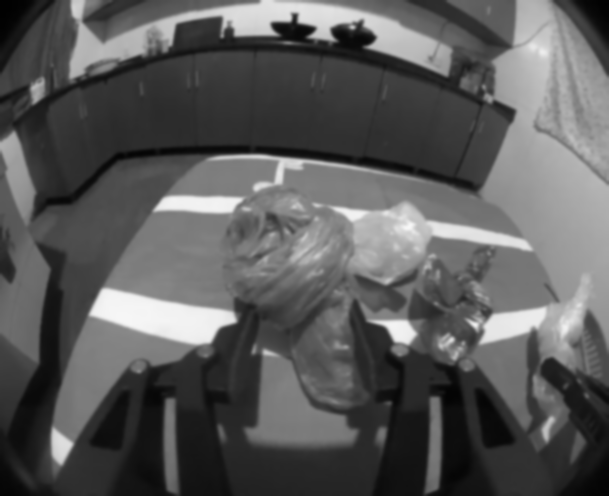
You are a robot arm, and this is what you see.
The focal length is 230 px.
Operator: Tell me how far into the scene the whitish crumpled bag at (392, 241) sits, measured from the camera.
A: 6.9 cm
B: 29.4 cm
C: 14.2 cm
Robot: C
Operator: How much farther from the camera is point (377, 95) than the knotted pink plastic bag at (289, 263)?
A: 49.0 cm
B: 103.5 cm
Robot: B
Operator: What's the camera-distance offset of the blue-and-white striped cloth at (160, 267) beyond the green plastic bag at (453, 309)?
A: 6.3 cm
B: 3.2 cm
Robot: B
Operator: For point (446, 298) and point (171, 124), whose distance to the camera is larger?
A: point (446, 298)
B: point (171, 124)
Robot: B
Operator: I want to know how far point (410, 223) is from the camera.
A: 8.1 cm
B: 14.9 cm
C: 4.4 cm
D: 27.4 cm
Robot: B
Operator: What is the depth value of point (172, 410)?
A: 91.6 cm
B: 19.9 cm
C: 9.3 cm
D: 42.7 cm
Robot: C
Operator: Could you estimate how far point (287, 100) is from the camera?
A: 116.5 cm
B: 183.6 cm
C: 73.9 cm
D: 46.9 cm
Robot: A
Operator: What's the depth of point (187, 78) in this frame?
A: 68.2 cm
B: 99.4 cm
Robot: B
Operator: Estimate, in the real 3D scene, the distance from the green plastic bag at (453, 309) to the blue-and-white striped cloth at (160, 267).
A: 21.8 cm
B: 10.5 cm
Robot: A
